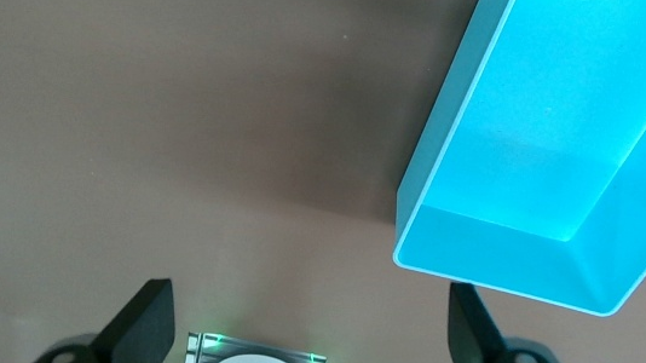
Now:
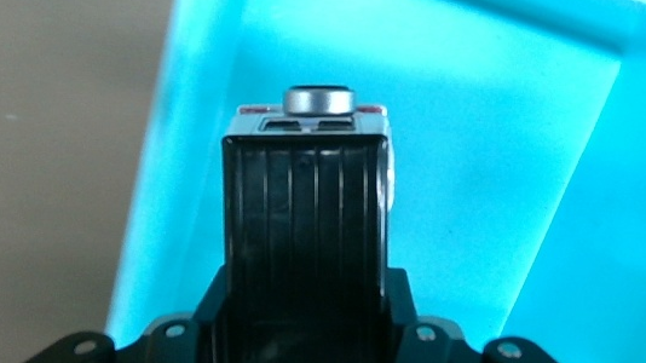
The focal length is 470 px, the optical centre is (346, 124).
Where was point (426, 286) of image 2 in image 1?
[571, 146]
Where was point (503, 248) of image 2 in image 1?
[624, 126]
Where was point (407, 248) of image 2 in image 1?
[563, 123]
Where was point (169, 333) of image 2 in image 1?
on the gripper
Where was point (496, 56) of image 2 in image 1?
[641, 6]
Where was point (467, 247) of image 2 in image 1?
[601, 124]
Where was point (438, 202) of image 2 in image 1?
[587, 95]
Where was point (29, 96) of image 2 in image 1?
[359, 25]
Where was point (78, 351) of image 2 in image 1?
on the gripper
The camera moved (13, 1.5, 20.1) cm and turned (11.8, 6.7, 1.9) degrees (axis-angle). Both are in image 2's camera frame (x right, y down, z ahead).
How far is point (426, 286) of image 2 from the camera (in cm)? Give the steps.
Same point in image 1: (571, 146)
Lens distortion: small
With the camera's turn undone = (571, 146) rotated by (-11.8, -6.7, -1.9) degrees = (514, 235)
Shift in x = 514 - 426 = 88 px
Pixels from centre = 514 - 346 = 168 px
Depth = (focal length * move right - pixels from centre * move ahead) / shift = (470 * 13 - 168 * 20.1) / 88 = (6110 - 3376.8) / 88 = 2733.2 / 88 = 31.1 cm
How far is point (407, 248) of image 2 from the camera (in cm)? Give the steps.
Same point in image 1: (563, 123)
Lens distortion: small
With the camera's turn undone = (563, 123) rotated by (-11.8, -6.7, -1.9) degrees = (504, 213)
Shift in x = 504 - 407 = 97 px
Pixels from centre = 504 - 346 = 158 px
Depth = (focal length * move right - pixels from centre * move ahead) / shift = (470 * 13 - 158 * 20.1) / 97 = (6110 - 3175.8) / 97 = 2934.2 / 97 = 30.2 cm
